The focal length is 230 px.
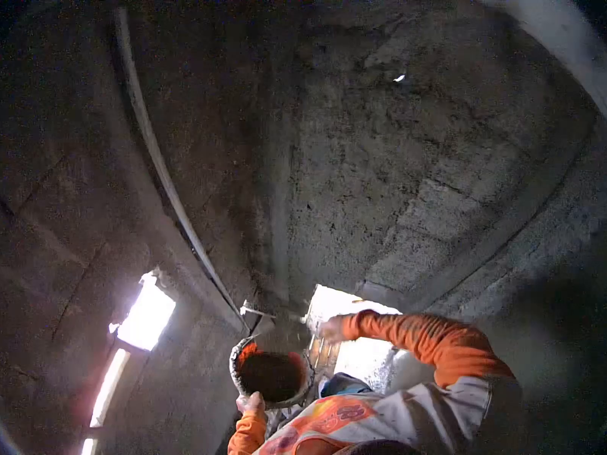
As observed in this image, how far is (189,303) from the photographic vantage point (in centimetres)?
75.7

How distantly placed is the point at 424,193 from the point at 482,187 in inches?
6.89

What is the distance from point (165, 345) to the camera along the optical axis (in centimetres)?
63.9

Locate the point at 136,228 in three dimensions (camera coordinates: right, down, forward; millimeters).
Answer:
(-371, 0, 423)

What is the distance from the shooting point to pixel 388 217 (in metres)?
0.687

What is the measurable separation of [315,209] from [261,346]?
4.560ft

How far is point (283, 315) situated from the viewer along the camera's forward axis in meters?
1.544

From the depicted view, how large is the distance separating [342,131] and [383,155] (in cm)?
11.7

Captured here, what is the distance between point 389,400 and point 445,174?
0.516 meters

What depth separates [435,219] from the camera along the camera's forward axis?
0.625m

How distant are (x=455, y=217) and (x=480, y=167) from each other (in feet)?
0.598

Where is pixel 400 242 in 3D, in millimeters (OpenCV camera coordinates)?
(334, 52, 757)

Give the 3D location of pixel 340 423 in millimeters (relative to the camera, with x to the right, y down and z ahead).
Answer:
(46, 246, 214)

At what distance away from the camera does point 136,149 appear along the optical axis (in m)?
0.355

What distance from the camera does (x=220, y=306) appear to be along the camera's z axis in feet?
3.406

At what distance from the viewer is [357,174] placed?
0.606 metres

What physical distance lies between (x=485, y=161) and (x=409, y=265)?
1.665ft

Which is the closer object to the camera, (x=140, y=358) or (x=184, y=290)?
(x=140, y=358)

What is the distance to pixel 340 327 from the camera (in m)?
0.498
